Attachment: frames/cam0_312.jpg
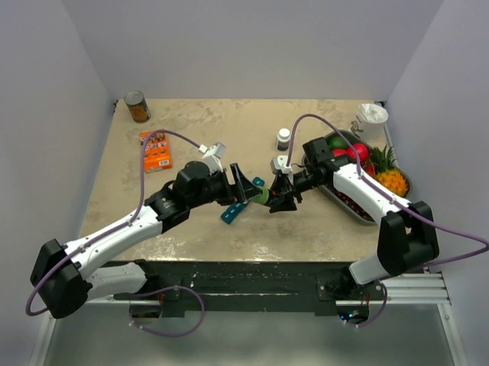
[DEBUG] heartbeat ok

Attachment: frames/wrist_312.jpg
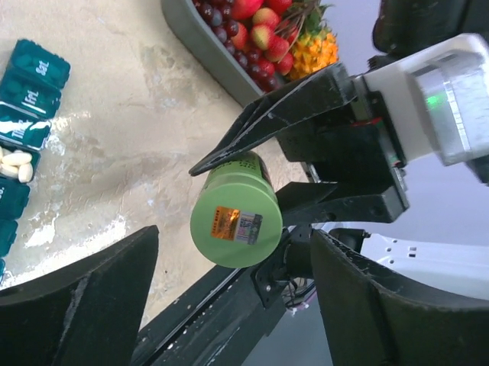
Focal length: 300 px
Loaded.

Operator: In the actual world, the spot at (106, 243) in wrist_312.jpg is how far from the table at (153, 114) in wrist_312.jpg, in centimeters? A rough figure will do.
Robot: 16 cm
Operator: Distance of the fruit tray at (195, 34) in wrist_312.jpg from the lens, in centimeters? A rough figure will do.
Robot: 36 cm
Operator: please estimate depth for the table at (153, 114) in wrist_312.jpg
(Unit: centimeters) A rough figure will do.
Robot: 35 cm
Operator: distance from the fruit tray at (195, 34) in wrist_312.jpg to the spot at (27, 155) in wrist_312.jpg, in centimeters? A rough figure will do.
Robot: 23 cm
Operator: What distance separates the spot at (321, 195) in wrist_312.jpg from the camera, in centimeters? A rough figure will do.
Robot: 21 cm
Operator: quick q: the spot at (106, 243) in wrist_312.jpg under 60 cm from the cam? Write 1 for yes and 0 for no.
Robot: 1
